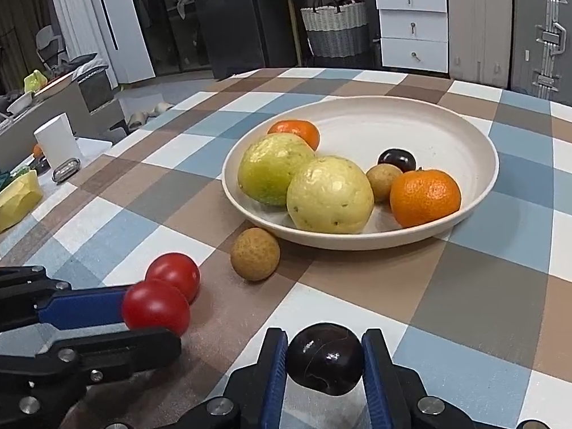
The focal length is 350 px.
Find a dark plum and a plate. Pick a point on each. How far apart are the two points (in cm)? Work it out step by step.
Dark plum: at (396, 159), depth: about 22.0 cm
Plate: at (488, 159), depth: about 21.4 cm
Gap in the image plane: about 6.6 cm
Depth gap = 22.0 - 21.4 = 0.6 cm
Total distance = sqrt(gap in the image plane^2 + depth gap^2) = sqrt(6.6^2 + 0.6^2) = 6.6 cm
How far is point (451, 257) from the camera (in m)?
0.187
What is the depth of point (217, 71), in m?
1.968
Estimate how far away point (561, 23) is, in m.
0.914
